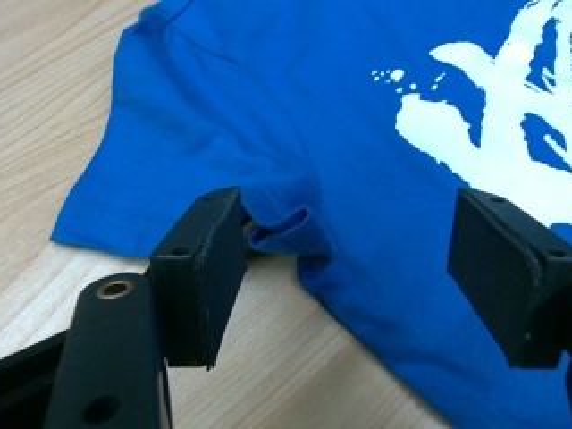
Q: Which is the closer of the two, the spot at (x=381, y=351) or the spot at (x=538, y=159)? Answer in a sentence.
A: Of the spot at (x=381, y=351) and the spot at (x=538, y=159), the one in front from the camera's view is the spot at (x=381, y=351).
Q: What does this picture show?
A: It shows a black robotic gripper over a blue shirt with a white print, laid on a light wood-grain surface.
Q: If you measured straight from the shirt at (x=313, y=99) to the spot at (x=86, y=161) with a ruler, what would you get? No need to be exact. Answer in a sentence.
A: The Euclidean distance from the shirt at (x=313, y=99) to the spot at (x=86, y=161) measures 10 cm.
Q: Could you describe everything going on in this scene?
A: A blue short-sleeved shirt with a white brush-style print lies on a light wood-grain surface. The fabric is bunched up near the underarm, between two black gripper fingers that reach in from the lower part of the view.
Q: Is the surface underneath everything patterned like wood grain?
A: Yes, it has a light wood-grain pattern.
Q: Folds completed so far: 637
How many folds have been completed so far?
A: 637 folds
